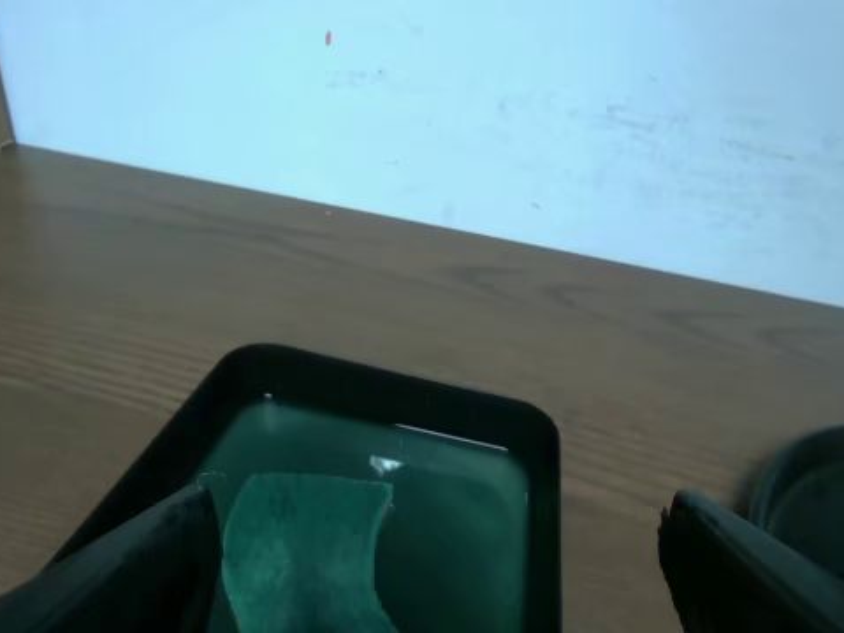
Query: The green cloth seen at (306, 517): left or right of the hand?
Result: left
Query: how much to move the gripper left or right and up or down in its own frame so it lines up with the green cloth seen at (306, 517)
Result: left 2.2 in and down 4.4 in
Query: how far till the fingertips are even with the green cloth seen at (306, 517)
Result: 4.3 in
